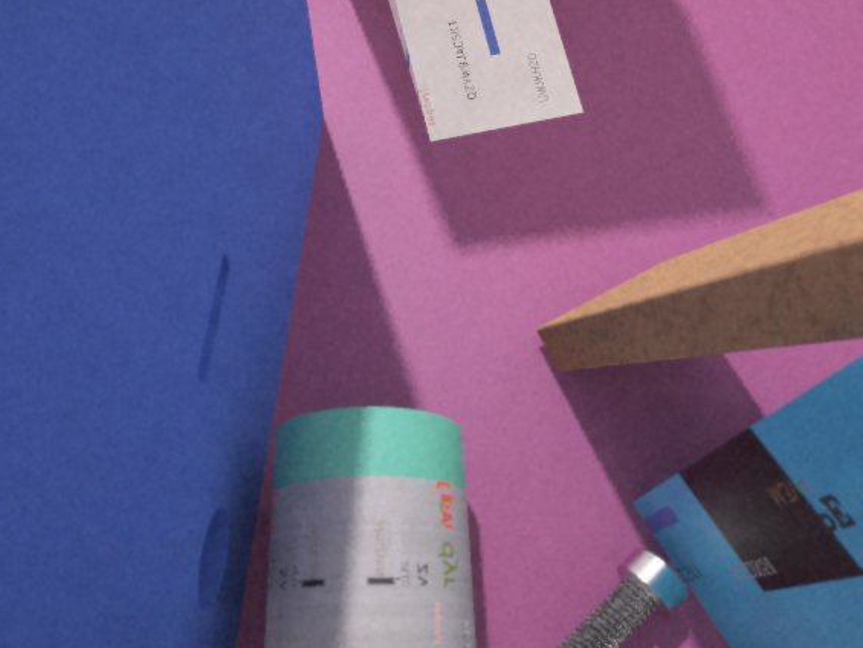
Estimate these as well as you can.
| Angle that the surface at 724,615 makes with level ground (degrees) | 90 |
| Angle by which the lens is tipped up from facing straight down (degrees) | 25 |
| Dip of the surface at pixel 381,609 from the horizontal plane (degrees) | 9 |
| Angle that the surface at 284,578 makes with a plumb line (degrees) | 41 |
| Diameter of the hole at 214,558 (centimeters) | 2.1 |
